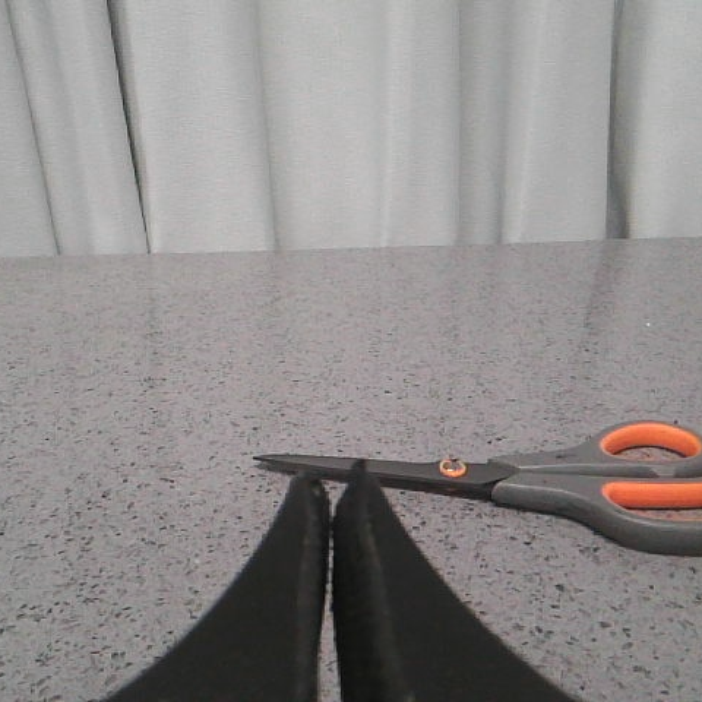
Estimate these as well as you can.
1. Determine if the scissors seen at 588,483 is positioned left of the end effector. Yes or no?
no
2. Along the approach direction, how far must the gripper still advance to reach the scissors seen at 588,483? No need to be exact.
The scissors seen at 588,483 is 14 cm ahead.
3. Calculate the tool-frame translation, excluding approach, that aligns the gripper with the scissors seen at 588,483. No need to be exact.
You'd move 10 cm right and 8 cm down.
